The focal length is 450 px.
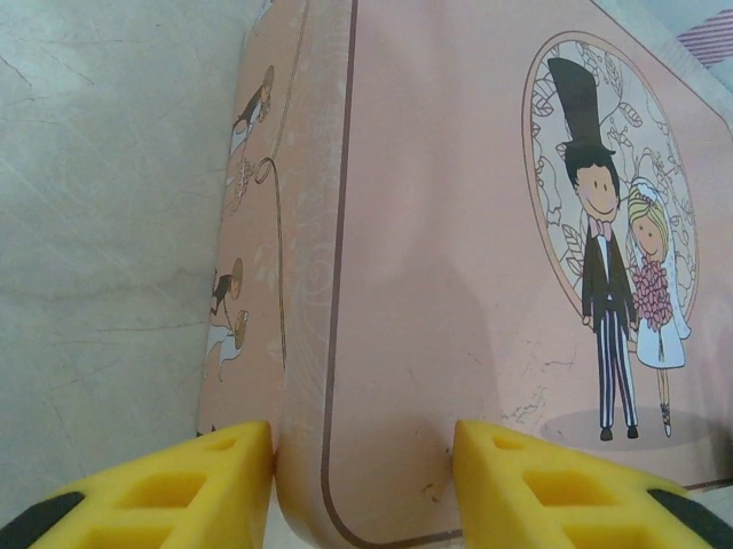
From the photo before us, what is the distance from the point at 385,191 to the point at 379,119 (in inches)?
0.66

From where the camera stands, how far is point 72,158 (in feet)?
0.455

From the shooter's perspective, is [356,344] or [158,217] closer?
[356,344]

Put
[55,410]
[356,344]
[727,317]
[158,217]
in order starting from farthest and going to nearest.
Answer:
1. [727,317]
2. [158,217]
3. [55,410]
4. [356,344]

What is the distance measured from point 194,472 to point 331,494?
0.024 m

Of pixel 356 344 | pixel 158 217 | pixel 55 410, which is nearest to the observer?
pixel 356 344

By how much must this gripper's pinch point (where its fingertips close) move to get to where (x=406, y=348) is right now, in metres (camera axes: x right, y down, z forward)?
(0.009, -0.020, 0.000)

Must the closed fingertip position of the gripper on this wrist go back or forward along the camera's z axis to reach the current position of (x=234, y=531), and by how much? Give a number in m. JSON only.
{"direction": "back", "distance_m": 0.027}

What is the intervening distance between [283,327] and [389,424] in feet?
0.098

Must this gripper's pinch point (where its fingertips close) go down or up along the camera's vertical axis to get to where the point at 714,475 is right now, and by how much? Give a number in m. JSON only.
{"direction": "down", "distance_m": 0.037}

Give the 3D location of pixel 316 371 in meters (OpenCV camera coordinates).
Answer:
(-0.008, 0.018, 0.084)

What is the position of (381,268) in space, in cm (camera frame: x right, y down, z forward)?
(0.5, -0.2, 9.3)

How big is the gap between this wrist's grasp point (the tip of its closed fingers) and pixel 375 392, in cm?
1.4

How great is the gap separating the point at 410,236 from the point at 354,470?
0.049m

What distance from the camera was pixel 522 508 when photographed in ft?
0.196

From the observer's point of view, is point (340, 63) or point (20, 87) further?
point (20, 87)

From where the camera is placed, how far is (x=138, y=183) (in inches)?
5.84

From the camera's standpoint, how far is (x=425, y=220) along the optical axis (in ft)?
0.334

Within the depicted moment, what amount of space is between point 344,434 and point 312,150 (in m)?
0.059

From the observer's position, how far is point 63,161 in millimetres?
137

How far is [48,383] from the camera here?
126 mm

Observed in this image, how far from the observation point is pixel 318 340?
84 millimetres

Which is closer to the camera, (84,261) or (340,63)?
(340,63)

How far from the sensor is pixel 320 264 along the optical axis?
8.8 centimetres

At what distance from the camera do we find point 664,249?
0.168 metres

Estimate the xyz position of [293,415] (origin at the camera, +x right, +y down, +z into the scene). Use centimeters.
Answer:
(-1.3, 2.7, 8.5)
